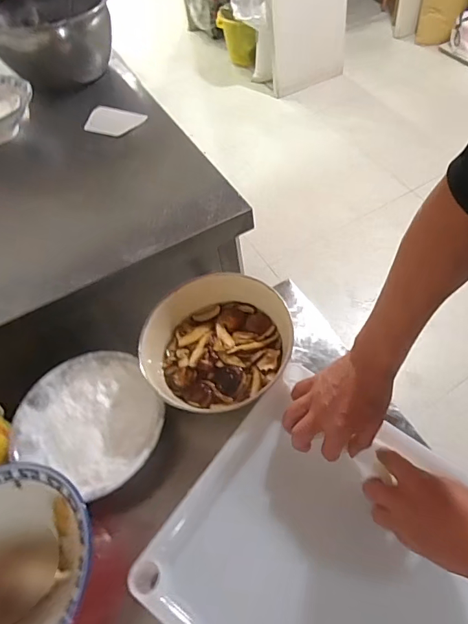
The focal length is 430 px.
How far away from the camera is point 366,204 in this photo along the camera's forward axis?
5.735 ft

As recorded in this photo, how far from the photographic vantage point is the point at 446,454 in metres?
1.208

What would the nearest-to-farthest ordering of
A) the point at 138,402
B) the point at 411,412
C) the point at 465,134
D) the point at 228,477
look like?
the point at 228,477, the point at 138,402, the point at 411,412, the point at 465,134

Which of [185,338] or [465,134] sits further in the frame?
[465,134]

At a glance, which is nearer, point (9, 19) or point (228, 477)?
point (228, 477)

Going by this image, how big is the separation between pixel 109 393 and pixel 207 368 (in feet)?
0.443

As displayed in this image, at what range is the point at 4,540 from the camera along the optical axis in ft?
1.641

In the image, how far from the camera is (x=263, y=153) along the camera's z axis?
2214mm

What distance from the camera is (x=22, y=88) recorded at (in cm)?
84.1

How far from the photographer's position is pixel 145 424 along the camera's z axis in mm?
570

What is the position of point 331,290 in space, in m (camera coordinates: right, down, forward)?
(0.382, -0.086, 1.599)

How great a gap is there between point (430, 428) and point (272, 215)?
101.5cm

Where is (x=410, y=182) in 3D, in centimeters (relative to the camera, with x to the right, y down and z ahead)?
(77.6, -57.1, 173.8)

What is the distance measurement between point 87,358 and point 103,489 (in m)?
0.173

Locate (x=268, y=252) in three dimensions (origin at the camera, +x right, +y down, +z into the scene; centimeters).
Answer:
(14.8, -24.5, 170.5)

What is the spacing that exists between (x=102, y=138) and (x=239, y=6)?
1.580 m

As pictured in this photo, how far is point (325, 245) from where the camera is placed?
1.677 meters

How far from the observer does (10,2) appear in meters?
0.929

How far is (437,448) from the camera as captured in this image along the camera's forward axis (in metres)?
1.221

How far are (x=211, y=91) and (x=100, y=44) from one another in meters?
1.505

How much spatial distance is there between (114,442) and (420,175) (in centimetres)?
168.6

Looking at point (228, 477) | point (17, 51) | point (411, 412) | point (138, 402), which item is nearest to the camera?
point (228, 477)
